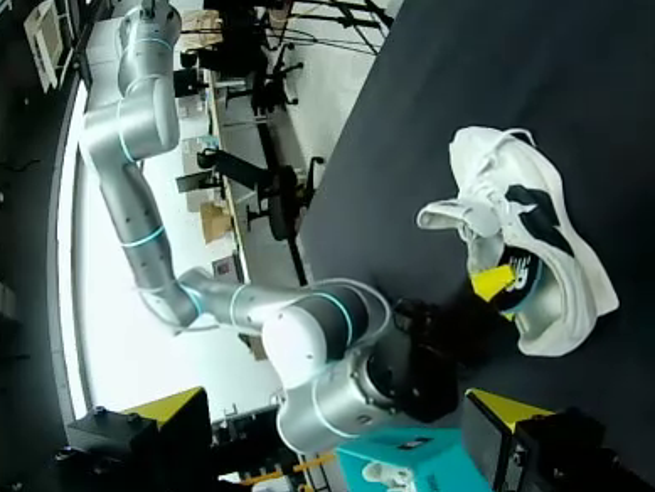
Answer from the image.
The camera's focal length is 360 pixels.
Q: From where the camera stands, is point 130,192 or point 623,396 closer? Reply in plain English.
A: Point 623,396 is the nearer one.
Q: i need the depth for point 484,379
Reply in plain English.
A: Looks like 48.9 centimetres.
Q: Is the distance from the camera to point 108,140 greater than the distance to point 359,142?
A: No
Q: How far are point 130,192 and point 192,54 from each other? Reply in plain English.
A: Straight line: 280.0 centimetres.
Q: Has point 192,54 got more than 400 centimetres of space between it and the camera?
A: No
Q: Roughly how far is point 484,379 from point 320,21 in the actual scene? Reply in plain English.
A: Roughly 289.4 centimetres in a straight line.
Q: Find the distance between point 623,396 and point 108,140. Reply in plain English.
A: I get 81.5 centimetres.
